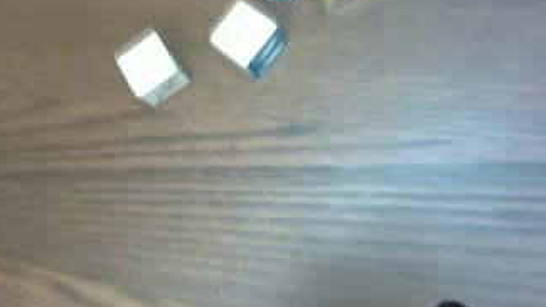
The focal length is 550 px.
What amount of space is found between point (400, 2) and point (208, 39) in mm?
119

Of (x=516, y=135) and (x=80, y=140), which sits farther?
(x=80, y=140)

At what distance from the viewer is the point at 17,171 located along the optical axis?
376 millimetres

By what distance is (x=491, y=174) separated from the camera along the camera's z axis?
31.5 centimetres

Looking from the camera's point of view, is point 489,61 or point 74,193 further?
point 74,193

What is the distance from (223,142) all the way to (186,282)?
0.296 ft

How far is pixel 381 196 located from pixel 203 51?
144 mm

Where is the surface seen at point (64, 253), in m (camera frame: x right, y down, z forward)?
(-0.142, 0.069, 0.359)

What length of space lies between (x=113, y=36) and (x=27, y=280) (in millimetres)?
184

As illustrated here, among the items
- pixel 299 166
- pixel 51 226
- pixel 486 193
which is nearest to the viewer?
pixel 486 193

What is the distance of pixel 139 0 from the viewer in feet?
1.23

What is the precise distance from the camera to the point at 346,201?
32.8 cm

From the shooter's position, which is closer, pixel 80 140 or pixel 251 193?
pixel 251 193

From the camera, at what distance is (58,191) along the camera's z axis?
1.203ft

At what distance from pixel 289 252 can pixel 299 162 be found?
53 millimetres

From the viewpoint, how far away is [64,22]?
1.269 feet

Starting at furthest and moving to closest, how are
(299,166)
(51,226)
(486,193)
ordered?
(51,226), (299,166), (486,193)

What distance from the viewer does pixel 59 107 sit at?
37.7 cm

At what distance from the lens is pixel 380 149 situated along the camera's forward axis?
0.33 m

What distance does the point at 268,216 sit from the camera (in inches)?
13.20

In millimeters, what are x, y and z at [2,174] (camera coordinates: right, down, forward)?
(-200, 16, 378)

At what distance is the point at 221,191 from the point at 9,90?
18.9cm

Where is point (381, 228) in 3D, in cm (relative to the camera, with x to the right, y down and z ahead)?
(5.8, 4.1, 32.2)
